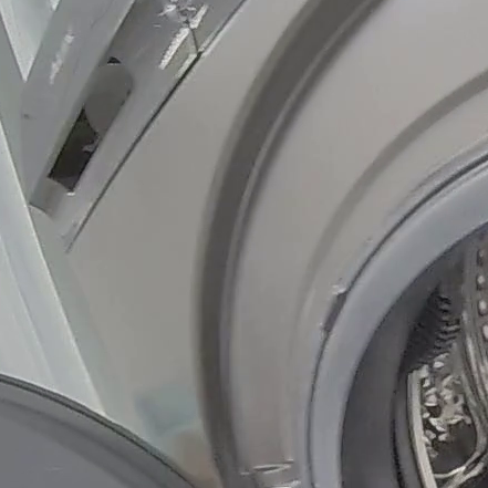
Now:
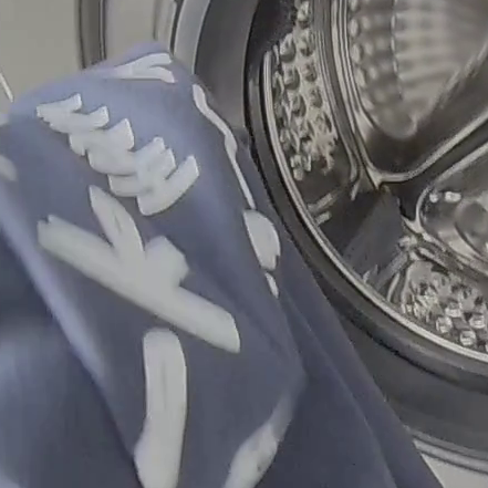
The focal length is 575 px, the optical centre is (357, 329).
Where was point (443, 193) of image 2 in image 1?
out of view
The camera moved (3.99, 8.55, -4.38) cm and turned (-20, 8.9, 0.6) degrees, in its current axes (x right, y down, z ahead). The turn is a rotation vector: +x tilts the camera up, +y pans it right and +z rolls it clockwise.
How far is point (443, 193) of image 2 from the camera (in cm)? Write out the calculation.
Same point in image 1: out of view, so can't triangulate
Depth ≈ 59.1 cm
